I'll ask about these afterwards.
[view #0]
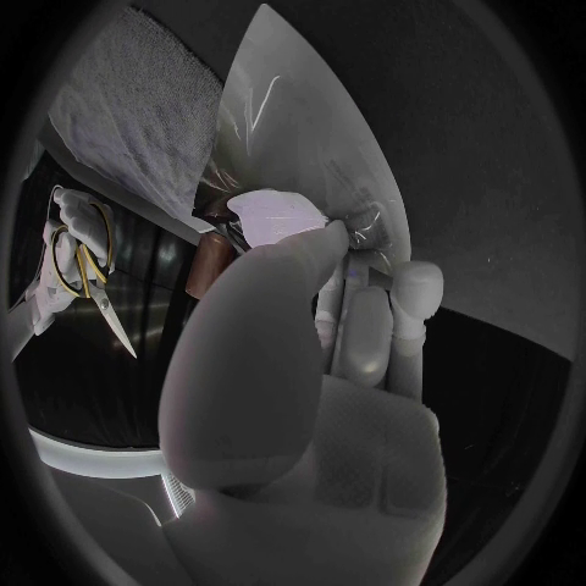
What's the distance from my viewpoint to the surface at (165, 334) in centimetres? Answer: ~105.4 centimetres.
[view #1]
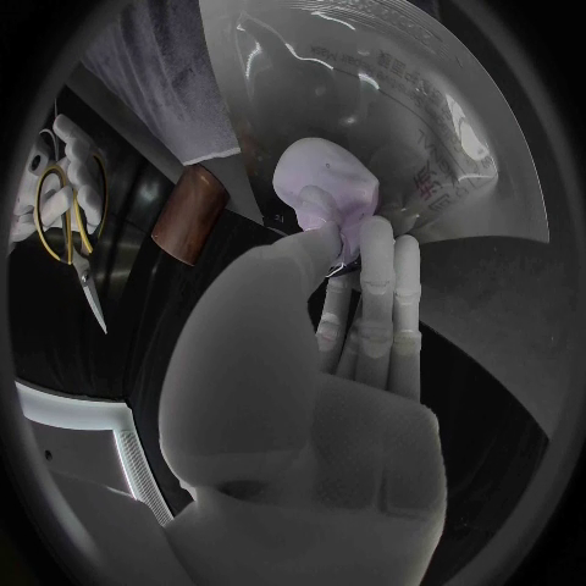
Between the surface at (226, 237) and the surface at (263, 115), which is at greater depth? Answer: The surface at (226, 237).
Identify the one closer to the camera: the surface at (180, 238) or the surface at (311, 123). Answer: The surface at (311, 123).
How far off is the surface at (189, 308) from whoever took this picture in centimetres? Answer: ~83.5 centimetres.
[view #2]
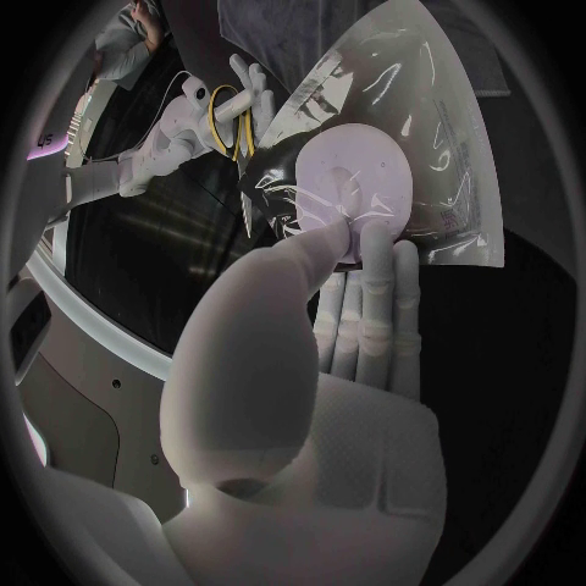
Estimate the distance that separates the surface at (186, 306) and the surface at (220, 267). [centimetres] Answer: ~41.5 centimetres.
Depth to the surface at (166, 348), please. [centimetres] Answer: ~125.1 centimetres.
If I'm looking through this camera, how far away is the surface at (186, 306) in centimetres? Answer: ~120.3 centimetres.
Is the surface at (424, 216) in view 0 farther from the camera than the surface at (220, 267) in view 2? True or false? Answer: False.
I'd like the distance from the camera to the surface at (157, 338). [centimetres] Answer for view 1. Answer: ~93.2 centimetres.
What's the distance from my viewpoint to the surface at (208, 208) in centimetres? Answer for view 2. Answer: ~95.4 centimetres.
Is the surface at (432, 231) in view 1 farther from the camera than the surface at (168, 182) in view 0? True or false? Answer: False.
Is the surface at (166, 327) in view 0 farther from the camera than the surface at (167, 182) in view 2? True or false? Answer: True.
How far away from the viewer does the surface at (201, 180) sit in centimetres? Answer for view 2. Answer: ~85.6 centimetres.
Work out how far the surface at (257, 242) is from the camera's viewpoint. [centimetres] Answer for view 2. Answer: ~123.4 centimetres.
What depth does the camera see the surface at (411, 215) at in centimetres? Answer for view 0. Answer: ~7.7 centimetres.
